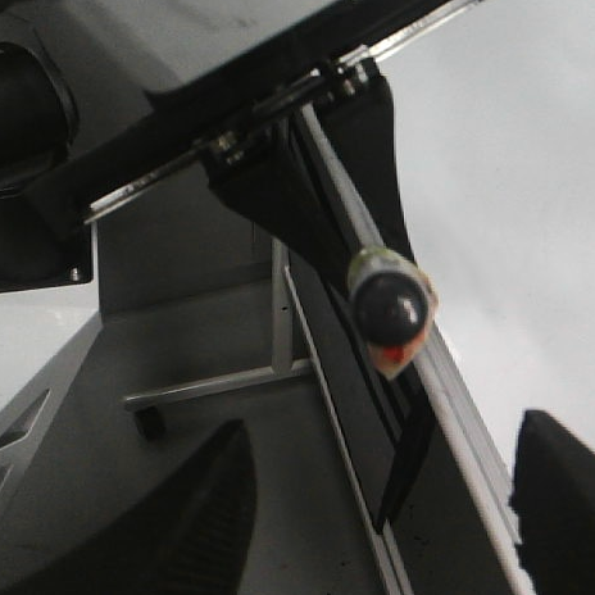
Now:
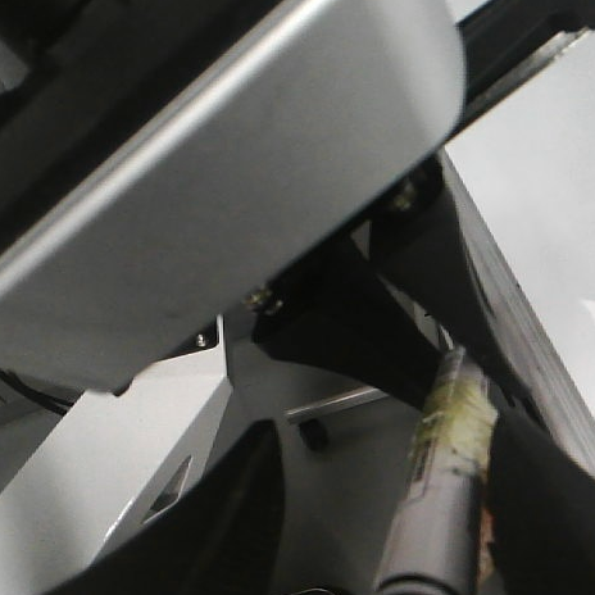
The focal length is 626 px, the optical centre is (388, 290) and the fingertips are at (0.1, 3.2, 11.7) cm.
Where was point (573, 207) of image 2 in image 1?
[441, 180]
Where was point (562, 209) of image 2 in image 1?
[432, 182]
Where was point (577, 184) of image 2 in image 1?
[446, 162]
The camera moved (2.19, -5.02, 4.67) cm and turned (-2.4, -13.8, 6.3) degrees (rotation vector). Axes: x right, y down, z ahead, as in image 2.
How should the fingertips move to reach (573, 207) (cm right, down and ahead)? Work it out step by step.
Same point in image 1: (441, 180)
Lens distortion: small
With the camera's turn undone = (441, 180) rotated by (2.4, 13.8, -6.3) degrees = (585, 132)
Parallax in y = 132 - 207 = -75 px
Pixels from centre = 132 - 290 = -158 px
Depth = (focal length * move down - pixels from centre * move ahead) / parallax = (626 * (-5.02) - (-158) * 4.67) / (-75) = (-3142.52 - (-737.86)) / (-75) = -2404.66 / (-75) = 32.1 cm
Right of the camera = (x - centre x) * depth / focal length = (573 - 388) * 32.1 / 626 = 9.5 cm
Down from the camera = (y - centre y) * depth / focal length = (207 - 290) * 32.1 / 626 = -4.3 cm
From the fingertips = (right, down, depth) - fingertips = (9.5, -4.3, 32.1) - (0.1, 3.2, 11.7) = (9.4, -7.5, 20.4) cm
Between the fingers? no
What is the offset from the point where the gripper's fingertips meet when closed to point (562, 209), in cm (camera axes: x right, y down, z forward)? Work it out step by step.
Same point in image 1: (432, 182)
Lens distortion: small
With the camera's turn undone = (432, 182) rotated by (2.4, 13.8, -6.3) degrees = (575, 136)
Parallax in y = 136 - 209 = -73 px
Pixels from centre = 136 - 290 = -154 px
Depth = (focal length * move down - pixels from centre * move ahead) / parallax = (626 * (-5.02) - (-154) * 4.67) / (-73) = (-3142.52 - (-719.18)) / (-73) = -2423.34 / (-73) = 33.2 cm
Right of the camera = (x - centre x) * depth / focal length = (562 - 388) * 33.2 / 626 = 9.2 cm
Down from the camera = (y - centre y) * depth / focal length = (209 - 290) * 33.2 / 626 = -4.3 cm
From the fingertips = (right, down, depth) - fingertips = (9.2, -4.3, 33.2) - (0.1, 3.2, 11.7) = (9.1, -7.5, 21.5) cm
Between the fingers? no
